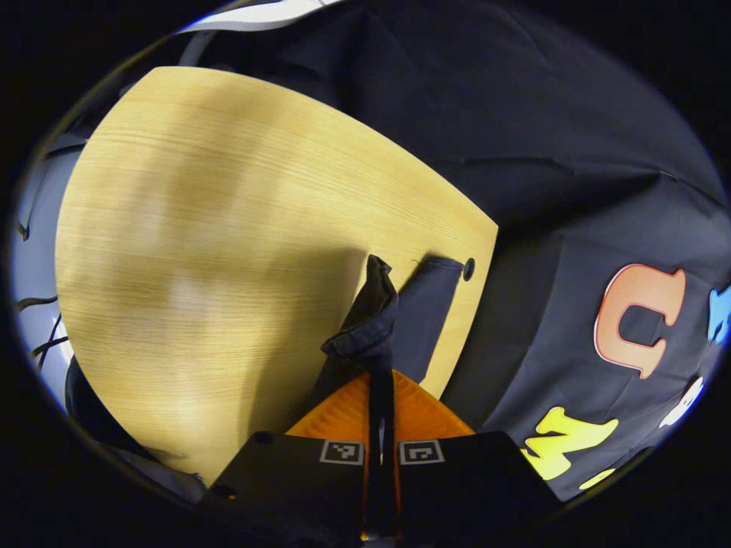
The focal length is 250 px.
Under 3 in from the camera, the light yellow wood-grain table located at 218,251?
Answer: no
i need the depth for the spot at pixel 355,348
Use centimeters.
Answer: ~14.7 cm
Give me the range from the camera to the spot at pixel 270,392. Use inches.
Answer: ~10.3 in
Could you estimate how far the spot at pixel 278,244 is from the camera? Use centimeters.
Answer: ~22.7 cm
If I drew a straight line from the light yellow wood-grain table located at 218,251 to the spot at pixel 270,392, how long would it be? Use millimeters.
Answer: ~207 mm
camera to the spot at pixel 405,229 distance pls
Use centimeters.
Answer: ~34.3 cm
